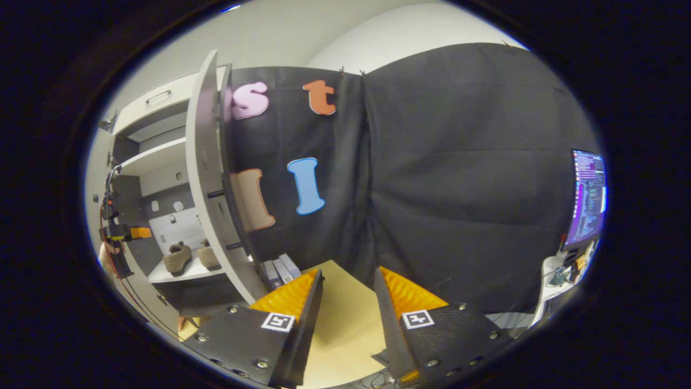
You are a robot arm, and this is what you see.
Roughly how far is the spot at pixel <277, 300> from the pale wooden floor seen at <346, 325> in the actual scene? Use inches. Number only.
24.4
Can you measure the spot at pixel <347, 131> to the spot at pixel <264, 79>? Use inches. Number only.
23.9
How far away from the viewer does the spot at pixel <264, 79> sit? Use inches. Number only.
26.6
If I'm looking through this camera, how far away is the pale wooden floor seen at <346, 325>? Use inches. Number only.
19.0
Depth estimate for the spot at pixel <417, 276>, please. Use inches. Number only.
35.3
